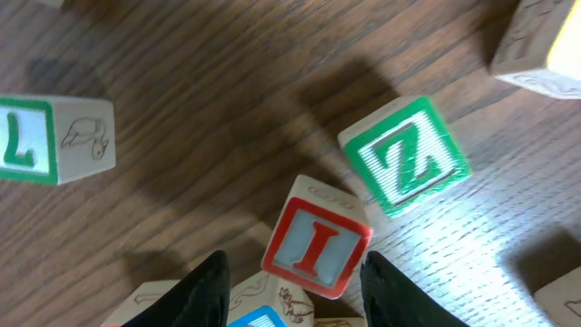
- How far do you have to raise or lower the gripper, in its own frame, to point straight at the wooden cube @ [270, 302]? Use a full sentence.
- The TCP, moving up or down in the tool frame to center on the wooden cube @ [270, 302], needs to go 2.0 centimeters down.
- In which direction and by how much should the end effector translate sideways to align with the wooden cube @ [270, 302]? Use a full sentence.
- Taken left-right from the claw, the wooden cube @ [270, 302] is located 0.7 centimeters left.
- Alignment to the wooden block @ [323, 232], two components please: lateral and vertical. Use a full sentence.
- For the TCP to aim directly at the wooden block @ [323, 232], the required in-plane correction is 1.1 centimeters right and 0.9 centimeters up.
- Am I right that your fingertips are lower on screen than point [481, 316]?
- No.
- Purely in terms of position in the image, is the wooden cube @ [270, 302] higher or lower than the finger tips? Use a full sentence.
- The wooden cube @ [270, 302] is lower in the image.
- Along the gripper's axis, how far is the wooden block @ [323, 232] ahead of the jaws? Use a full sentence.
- The axial distance from the jaws to the wooden block @ [323, 232] is 0.7 centimeters.
